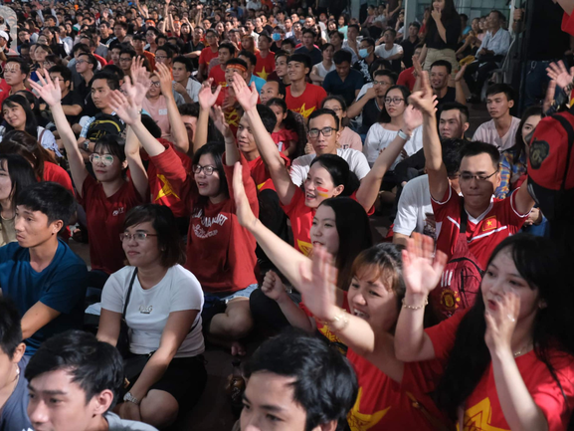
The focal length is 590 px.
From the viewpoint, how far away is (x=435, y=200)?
9.02 ft

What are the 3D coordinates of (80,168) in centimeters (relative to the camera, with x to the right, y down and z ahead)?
(-119, -27, 339)

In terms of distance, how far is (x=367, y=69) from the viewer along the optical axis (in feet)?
25.3

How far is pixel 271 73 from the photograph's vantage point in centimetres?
810

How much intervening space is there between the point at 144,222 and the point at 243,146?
1235 millimetres

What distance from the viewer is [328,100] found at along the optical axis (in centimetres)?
475

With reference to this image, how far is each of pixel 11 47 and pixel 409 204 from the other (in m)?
11.5

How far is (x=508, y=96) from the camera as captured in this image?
4.27 m

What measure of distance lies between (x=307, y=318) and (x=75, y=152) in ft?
5.84

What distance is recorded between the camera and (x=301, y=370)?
1.40 meters

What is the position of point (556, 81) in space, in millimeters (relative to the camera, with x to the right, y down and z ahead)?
(957, -477, 2083)

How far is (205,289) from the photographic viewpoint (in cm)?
313

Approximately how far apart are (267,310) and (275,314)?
0.15 ft

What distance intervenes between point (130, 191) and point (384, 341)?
2083 millimetres

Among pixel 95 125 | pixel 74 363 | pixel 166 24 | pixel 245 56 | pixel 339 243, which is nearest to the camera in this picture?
pixel 74 363

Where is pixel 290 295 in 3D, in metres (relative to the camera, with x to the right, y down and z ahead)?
(0.02, 0.38, 2.79)

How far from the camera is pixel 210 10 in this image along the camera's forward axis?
1586 cm

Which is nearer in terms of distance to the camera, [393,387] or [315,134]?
[393,387]

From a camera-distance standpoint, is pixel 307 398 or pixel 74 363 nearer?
pixel 307 398

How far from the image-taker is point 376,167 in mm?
2753

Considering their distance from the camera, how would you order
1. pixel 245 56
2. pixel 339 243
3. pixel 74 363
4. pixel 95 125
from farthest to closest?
1. pixel 245 56
2. pixel 95 125
3. pixel 339 243
4. pixel 74 363

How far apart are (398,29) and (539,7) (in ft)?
26.2

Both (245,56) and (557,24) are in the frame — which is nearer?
(557,24)
